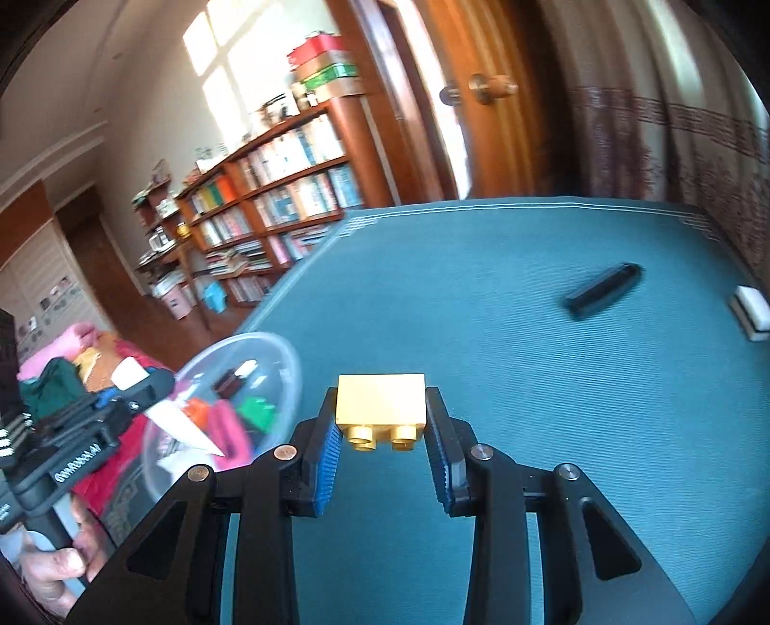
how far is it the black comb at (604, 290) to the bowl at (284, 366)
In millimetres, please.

About 311 mm.

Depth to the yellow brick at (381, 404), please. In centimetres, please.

About 10 cm.

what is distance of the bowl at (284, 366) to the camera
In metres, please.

About 0.27 m.

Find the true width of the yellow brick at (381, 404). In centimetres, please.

About 3 cm.

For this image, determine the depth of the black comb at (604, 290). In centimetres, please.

About 22 cm.

